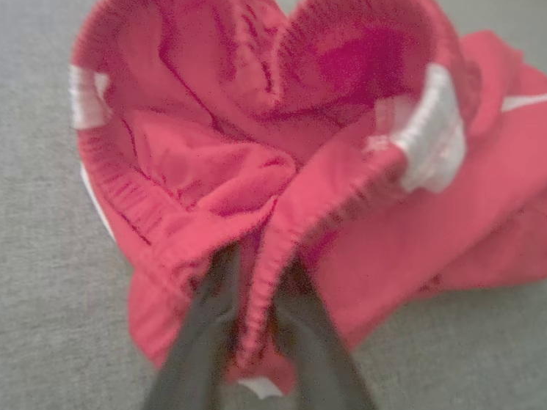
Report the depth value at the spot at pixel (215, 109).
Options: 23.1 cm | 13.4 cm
13.4 cm
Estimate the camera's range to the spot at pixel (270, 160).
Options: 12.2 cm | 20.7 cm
12.2 cm
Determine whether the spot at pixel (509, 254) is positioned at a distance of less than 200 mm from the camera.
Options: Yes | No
Yes
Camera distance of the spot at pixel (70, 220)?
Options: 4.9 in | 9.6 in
4.9 in
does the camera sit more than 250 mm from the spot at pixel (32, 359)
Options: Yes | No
No
